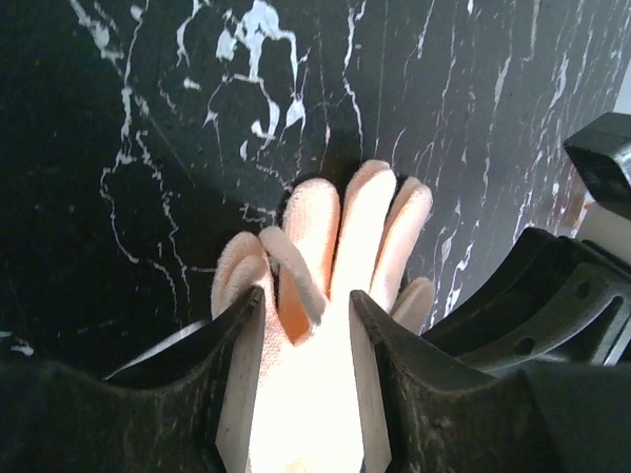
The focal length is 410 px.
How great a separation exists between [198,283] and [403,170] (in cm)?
12.0

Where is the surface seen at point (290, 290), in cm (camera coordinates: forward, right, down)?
(15.3, -0.9, 2.0)

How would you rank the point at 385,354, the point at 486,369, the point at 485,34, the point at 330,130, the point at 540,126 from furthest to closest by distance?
the point at 540,126 → the point at 485,34 → the point at 486,369 → the point at 330,130 → the point at 385,354

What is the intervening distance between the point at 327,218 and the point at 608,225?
137mm

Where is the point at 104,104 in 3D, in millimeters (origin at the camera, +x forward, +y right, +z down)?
(98, -50, -32)

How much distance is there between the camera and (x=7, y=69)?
83mm

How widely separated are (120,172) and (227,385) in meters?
0.061

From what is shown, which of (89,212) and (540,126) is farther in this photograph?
(540,126)

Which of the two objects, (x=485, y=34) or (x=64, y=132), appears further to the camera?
(x=485, y=34)

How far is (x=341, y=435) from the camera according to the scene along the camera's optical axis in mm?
214

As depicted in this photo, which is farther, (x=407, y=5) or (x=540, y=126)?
(x=540, y=126)

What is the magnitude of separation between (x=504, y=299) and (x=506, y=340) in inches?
1.12

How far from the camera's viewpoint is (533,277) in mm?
203

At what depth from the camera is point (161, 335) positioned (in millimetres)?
131

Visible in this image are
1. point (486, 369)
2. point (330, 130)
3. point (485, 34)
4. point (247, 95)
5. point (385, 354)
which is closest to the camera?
point (385, 354)

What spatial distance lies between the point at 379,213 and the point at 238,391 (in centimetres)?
10.6

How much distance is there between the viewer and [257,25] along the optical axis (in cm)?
12.2

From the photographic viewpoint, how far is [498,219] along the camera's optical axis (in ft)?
1.110

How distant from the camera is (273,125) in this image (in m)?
0.138

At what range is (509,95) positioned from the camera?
0.273m

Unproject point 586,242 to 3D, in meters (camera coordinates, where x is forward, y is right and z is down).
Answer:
(0.204, 0.133, 0.003)

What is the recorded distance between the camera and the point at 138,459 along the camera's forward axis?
5.0 centimetres

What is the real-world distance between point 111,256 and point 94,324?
0.020 m
